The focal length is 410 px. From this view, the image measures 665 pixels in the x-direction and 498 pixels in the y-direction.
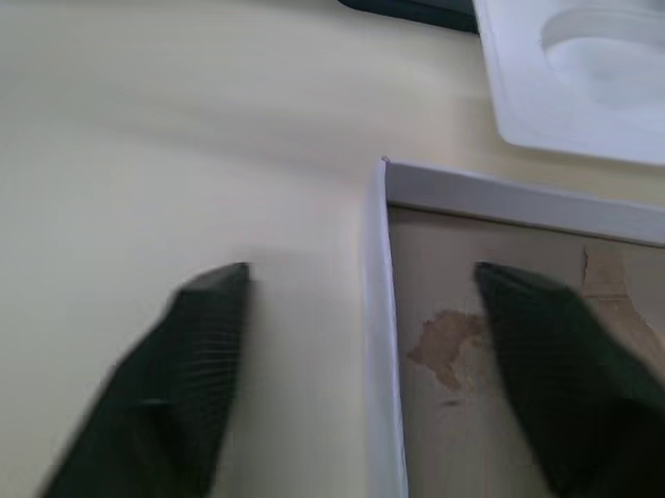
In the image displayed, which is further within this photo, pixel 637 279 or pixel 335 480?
pixel 637 279

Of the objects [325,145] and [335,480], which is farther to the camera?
[325,145]

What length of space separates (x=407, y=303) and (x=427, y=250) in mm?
17

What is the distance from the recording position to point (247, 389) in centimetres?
8.9

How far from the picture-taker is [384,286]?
8.9 cm

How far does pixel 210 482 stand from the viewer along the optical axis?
2.75 inches

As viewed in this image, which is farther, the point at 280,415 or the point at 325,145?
the point at 325,145

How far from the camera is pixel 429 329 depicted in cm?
9.9

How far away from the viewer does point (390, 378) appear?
0.263ft

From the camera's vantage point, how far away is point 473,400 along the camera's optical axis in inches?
3.62

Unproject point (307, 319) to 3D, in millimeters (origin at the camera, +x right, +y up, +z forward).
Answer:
(-5, -17, 100)

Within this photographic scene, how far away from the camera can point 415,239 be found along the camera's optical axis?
0.11 m

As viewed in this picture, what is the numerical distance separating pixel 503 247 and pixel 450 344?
0.112 ft

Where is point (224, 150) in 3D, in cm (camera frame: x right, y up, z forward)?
(-2.9, 2.8, 11.8)

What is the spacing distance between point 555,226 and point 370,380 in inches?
2.86

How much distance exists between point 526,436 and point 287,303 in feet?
0.19

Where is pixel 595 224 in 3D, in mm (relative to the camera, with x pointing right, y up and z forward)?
(78, 7, 118)

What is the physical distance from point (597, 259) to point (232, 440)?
111mm

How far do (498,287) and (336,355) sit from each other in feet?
0.13

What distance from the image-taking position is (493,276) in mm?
89

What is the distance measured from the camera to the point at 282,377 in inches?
3.65
